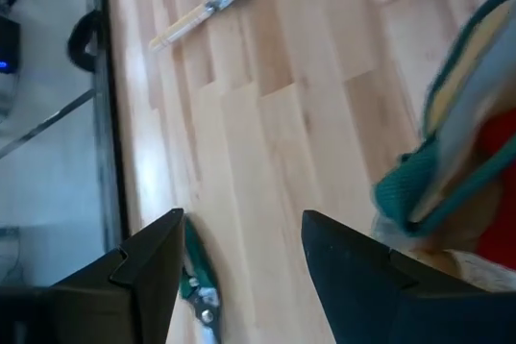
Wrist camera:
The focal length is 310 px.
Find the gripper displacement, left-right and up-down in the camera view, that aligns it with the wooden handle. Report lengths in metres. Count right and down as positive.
-0.03, -0.11
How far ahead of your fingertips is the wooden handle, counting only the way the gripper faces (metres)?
0.35
